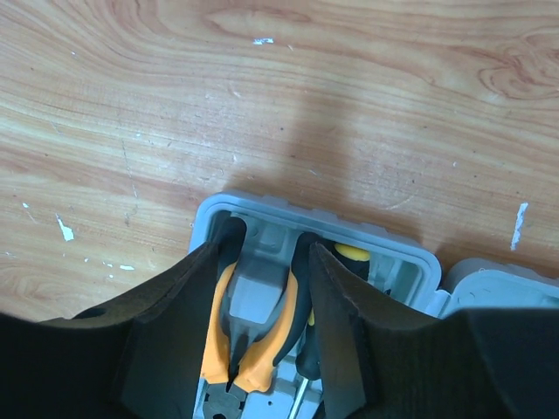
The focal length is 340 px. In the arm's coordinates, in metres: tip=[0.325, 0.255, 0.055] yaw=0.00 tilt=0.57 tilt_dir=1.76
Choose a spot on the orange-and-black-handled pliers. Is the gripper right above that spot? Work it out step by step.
Orange-and-black-handled pliers: at (225, 393)
Going straight down, the gripper lands at: (272, 225)
Offset right in the picture ≈ -0.027 m
Offset up in the picture ≈ -0.104 m
Picture right, in the arm's axes = (cos(yaw), sin(yaw)) = (cos(0.00), sin(0.00)) = (1.000, 0.000)
Picture up, in the arm's axes = (-sin(yaw), cos(yaw)) = (0.000, 1.000)
Move = offset right × picture right + offset up × picture up = -0.027 × (1.000, 0.000) + (-0.104) × (0.000, 1.000) = (-0.027, -0.104) m
New position = tip + move = (0.325, 0.255) + (-0.027, -0.104) = (0.298, 0.151) m
Distance to move = √((-0.027)² + (-0.104)²) = 0.107 m
Lined up (within 0.02 m)? 0.107 ≥ 0.02, so no
